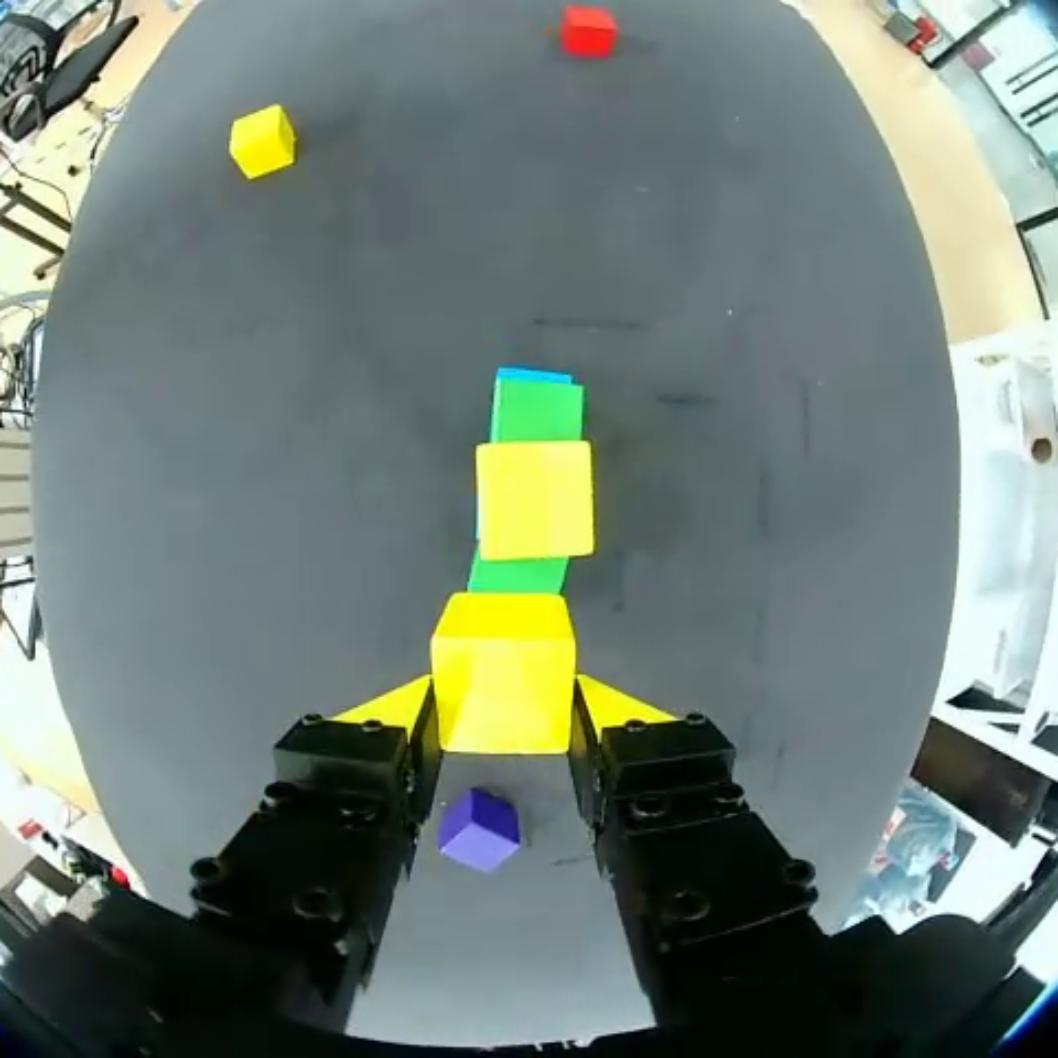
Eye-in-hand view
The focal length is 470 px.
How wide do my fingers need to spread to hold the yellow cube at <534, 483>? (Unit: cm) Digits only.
2.9
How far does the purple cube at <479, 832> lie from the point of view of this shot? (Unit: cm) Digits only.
18.5
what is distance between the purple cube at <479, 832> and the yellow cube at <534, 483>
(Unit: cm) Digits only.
17.5
